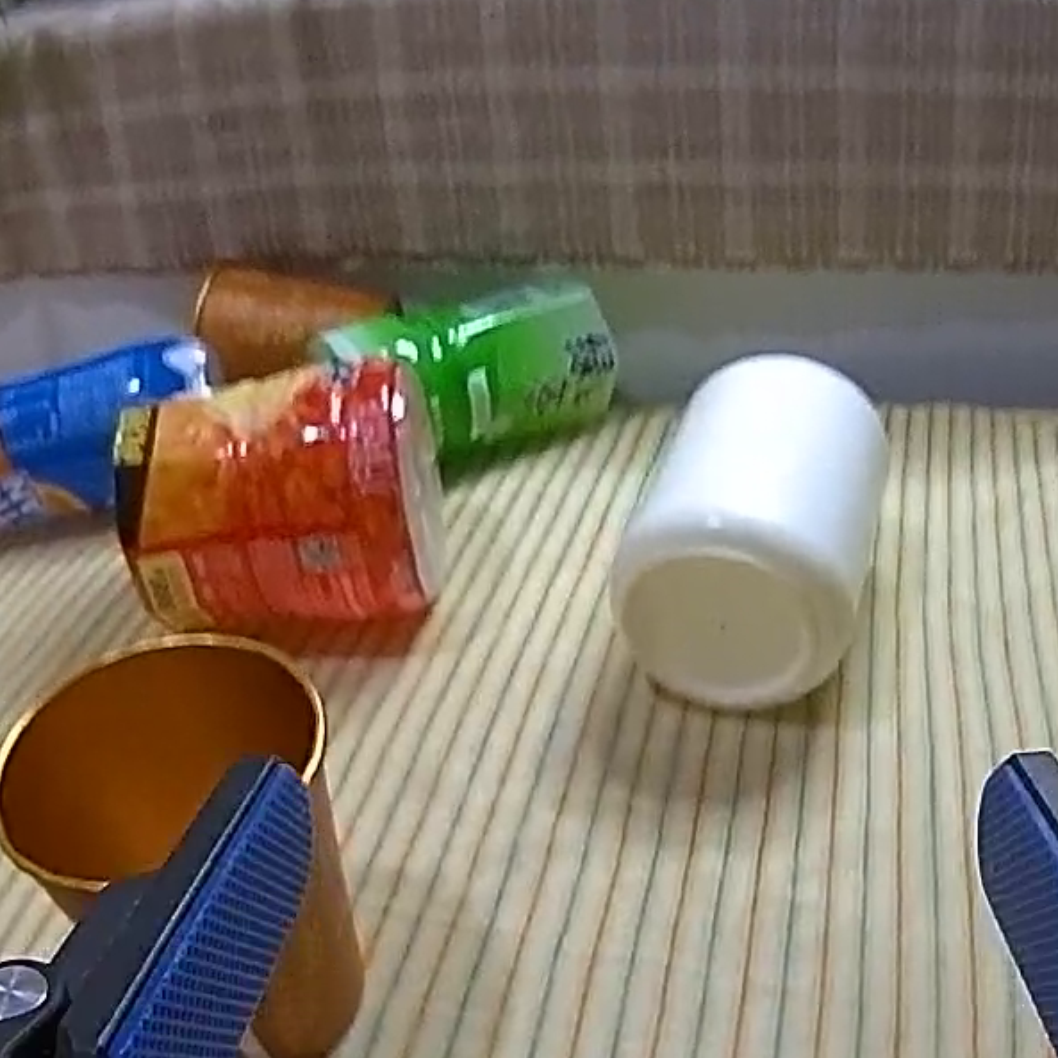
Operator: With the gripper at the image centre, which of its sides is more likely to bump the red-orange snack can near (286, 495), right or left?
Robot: Left
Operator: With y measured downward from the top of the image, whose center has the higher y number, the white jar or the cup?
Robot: The cup
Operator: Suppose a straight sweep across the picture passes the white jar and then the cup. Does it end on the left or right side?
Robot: Left
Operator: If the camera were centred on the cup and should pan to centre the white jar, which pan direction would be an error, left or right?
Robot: Left
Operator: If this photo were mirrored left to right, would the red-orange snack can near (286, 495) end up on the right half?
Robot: Yes
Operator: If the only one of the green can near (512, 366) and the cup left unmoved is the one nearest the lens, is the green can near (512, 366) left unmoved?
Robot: No
